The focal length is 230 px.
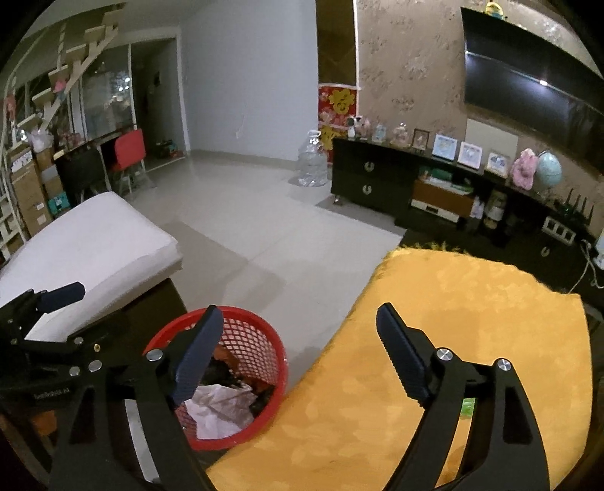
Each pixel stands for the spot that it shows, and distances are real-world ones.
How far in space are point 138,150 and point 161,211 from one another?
878mm

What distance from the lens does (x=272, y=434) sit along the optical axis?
0.186 m

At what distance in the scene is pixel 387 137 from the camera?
46.60 inches

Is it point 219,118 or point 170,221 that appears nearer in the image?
point 170,221

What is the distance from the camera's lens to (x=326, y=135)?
1.702m

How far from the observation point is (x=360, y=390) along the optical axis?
0.746ft

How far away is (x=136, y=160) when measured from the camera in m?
1.763

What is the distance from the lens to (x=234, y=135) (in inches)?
95.14

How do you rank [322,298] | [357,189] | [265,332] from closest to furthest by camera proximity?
[265,332], [322,298], [357,189]

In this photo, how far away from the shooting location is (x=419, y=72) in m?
1.037

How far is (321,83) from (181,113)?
8.260 feet

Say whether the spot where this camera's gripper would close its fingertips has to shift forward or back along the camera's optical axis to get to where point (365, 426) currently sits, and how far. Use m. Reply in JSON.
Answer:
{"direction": "forward", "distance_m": 0.060}

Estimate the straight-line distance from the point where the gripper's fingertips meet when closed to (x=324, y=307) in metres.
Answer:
0.727

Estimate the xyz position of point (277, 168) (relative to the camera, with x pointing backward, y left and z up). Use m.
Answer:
(-2.172, 0.221, 0.779)

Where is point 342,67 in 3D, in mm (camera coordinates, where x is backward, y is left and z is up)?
(-1305, -309, 1323)

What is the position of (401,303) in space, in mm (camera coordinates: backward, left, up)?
(-331, -158, -86)

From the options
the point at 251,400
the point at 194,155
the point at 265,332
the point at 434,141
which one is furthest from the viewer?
the point at 194,155

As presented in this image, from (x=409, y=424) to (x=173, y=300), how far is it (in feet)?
1.861

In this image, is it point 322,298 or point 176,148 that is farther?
point 176,148

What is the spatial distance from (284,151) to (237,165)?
57.3 centimetres

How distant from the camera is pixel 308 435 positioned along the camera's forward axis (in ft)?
0.608

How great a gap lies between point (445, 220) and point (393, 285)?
100.4 cm

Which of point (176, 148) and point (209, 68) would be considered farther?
point (176, 148)

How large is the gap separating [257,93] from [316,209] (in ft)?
4.863

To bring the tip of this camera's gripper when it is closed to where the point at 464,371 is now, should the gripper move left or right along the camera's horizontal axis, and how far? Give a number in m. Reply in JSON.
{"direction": "right", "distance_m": 0.057}

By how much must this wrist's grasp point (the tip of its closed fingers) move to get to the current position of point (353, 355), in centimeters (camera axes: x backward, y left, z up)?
(-13.8, -6.6, -10.0)

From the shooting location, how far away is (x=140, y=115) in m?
3.602
